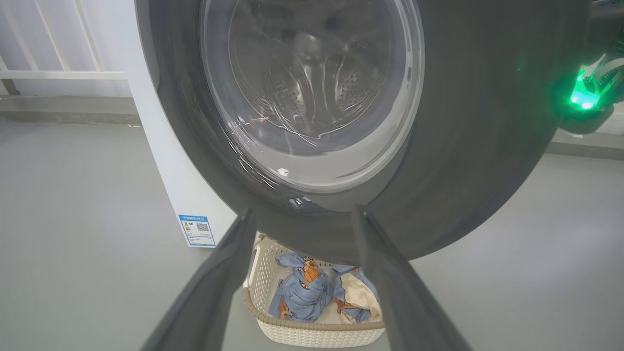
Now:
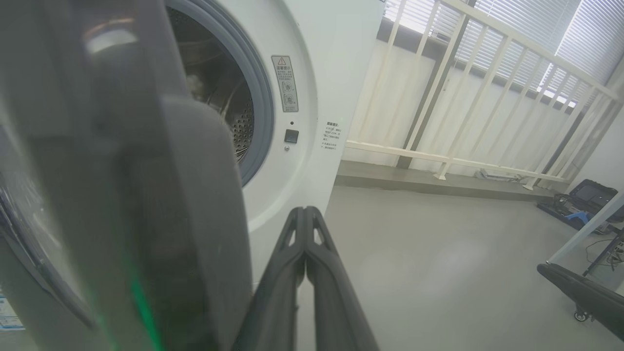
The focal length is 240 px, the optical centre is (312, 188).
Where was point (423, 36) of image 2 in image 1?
out of view
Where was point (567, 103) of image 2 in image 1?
out of view
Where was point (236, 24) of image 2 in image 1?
out of view
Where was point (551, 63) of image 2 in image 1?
out of view
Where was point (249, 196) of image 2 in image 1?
[382, 140]
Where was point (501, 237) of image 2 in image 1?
out of view
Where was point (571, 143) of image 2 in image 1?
out of view
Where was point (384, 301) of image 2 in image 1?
[504, 261]
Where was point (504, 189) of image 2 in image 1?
out of view
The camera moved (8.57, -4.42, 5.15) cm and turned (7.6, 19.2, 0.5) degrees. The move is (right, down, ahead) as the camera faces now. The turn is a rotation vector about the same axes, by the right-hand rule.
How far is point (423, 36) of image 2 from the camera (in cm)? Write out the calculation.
Same point in image 1: out of view, so can't triangulate
Depth by eye ≈ 130.8 cm
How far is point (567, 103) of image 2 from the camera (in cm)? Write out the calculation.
Same point in image 1: out of view, so can't triangulate
Depth by eye ≈ 179.7 cm
